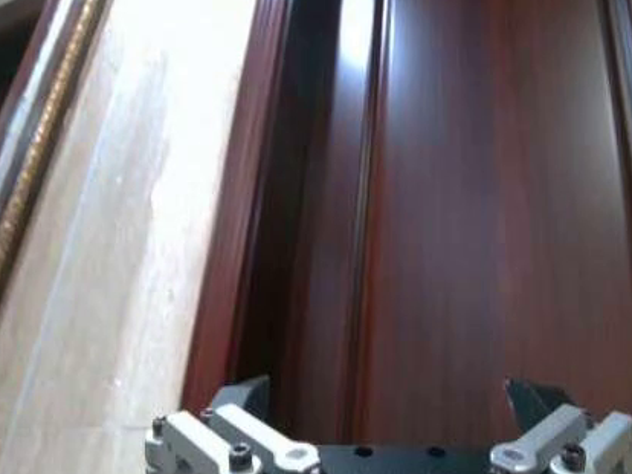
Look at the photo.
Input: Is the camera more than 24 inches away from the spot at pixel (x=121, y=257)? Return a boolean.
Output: true
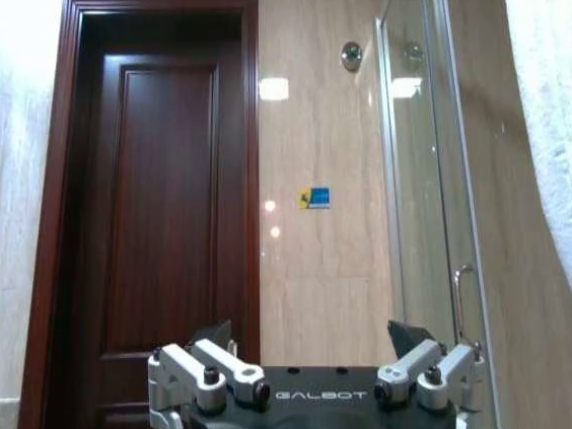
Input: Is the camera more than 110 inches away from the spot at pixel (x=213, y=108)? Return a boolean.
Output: false
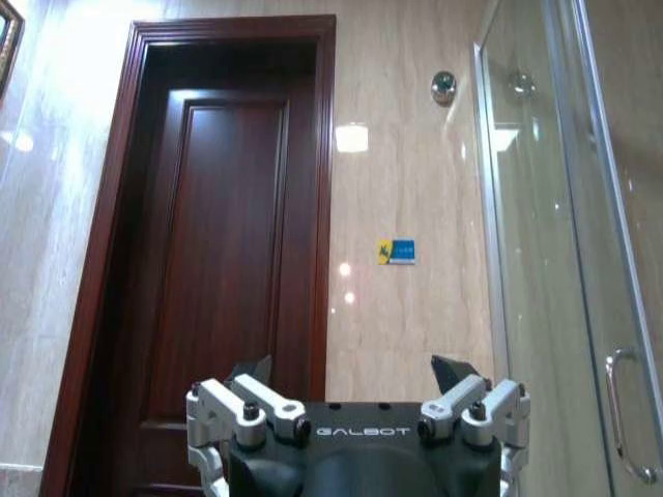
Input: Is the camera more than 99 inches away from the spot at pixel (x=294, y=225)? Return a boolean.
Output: false
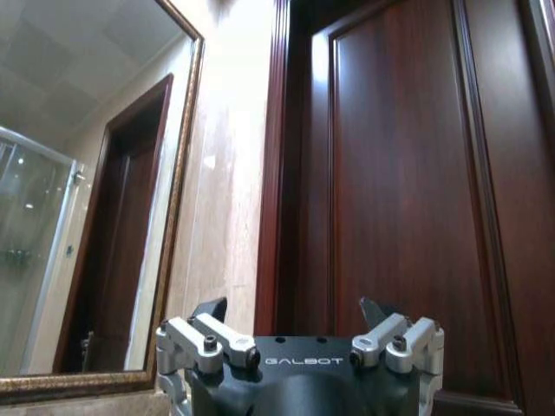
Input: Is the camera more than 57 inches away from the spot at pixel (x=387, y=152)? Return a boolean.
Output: false
